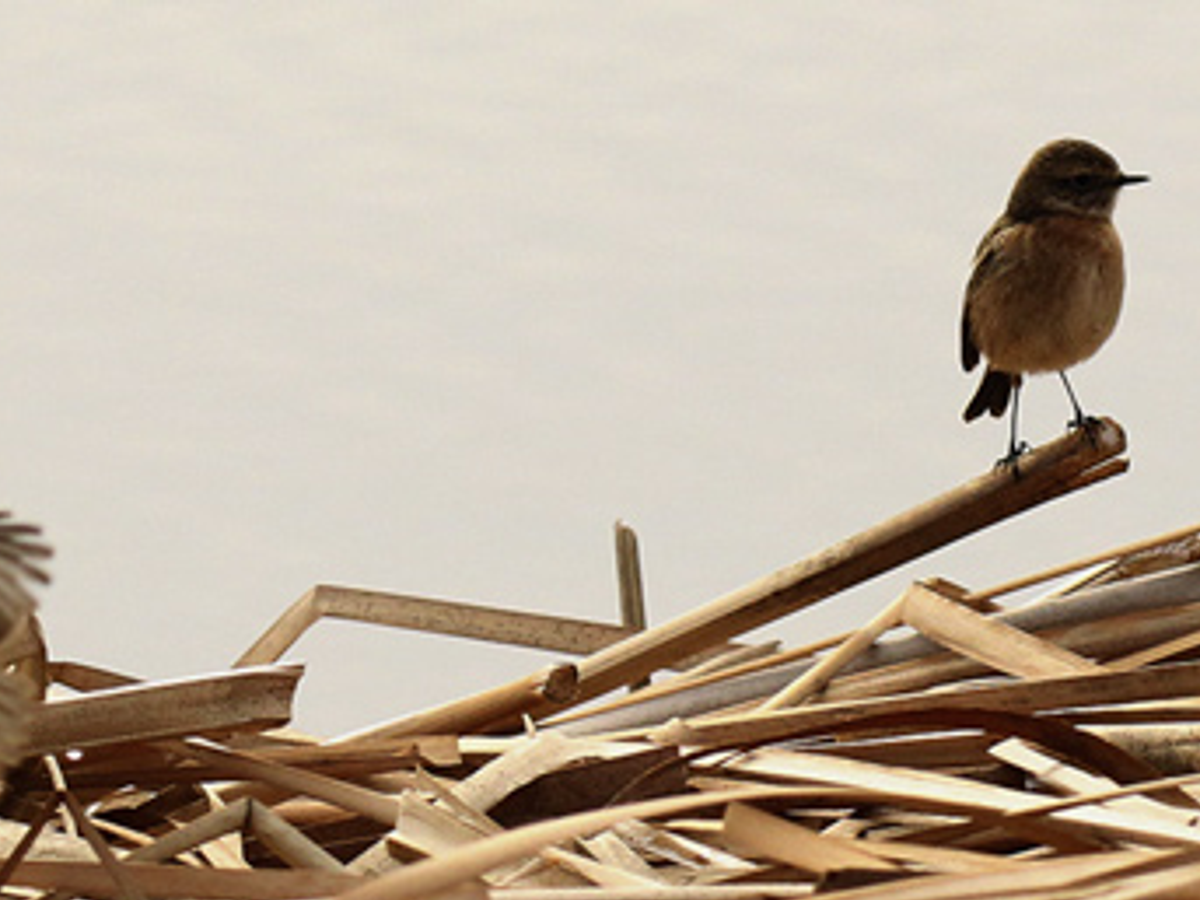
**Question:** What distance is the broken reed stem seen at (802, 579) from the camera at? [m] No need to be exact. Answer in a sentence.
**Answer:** It's about 1.5m away.

